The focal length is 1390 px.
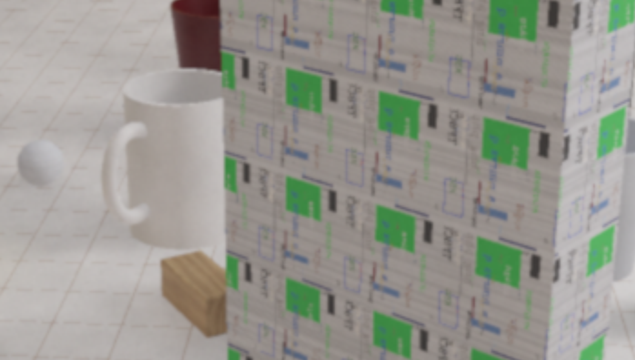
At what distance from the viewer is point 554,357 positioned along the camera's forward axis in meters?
0.61

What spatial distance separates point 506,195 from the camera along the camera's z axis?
1.947 feet

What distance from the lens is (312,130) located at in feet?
2.15

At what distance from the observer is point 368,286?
2.166ft

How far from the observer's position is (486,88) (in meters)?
0.58

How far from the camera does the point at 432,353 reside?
25.45 inches
